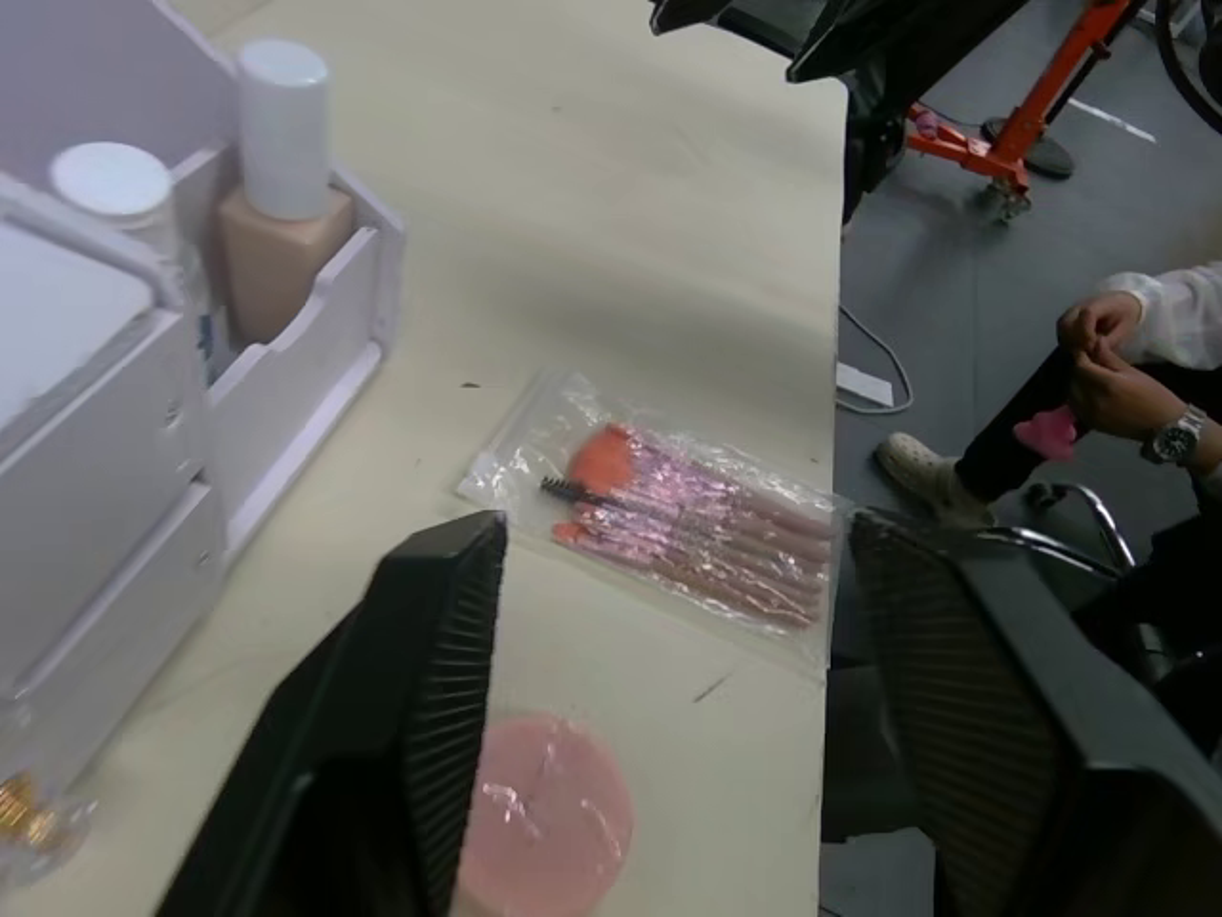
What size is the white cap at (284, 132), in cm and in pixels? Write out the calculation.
True span ≈ 5.1 cm
Opposite edges: (282, 40), (286, 218)
Apparent span = √((286 - 282)² + (218 - 40)²) = 178 px
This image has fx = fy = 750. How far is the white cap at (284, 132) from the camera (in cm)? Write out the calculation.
Distance = focal length × true span / apparent span = 750 × 5.1 / 178 = 21.5 cm
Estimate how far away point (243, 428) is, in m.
0.23
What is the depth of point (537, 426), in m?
0.31
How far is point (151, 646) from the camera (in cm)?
20.5
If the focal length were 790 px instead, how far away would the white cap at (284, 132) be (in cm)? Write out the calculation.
Distance = focal length × true span / apparent span = 790 × 5.1 / 178 = 22.6 cm
